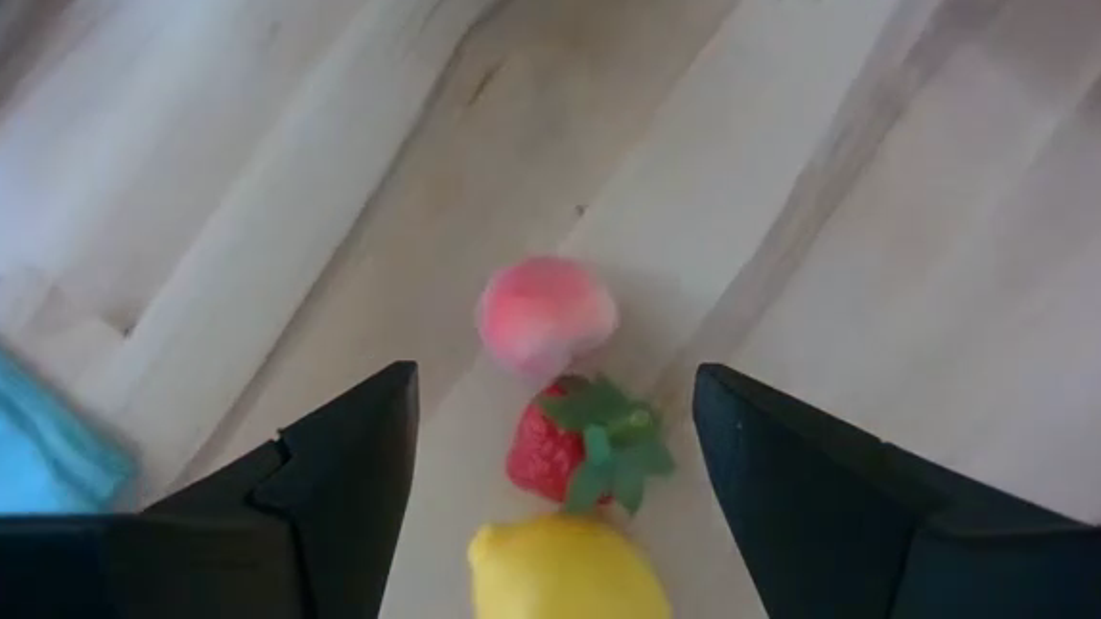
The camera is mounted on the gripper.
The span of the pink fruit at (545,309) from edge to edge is 3.3 cm.
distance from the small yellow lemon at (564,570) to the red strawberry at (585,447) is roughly 2.9 cm
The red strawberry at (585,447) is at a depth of 14.8 cm.
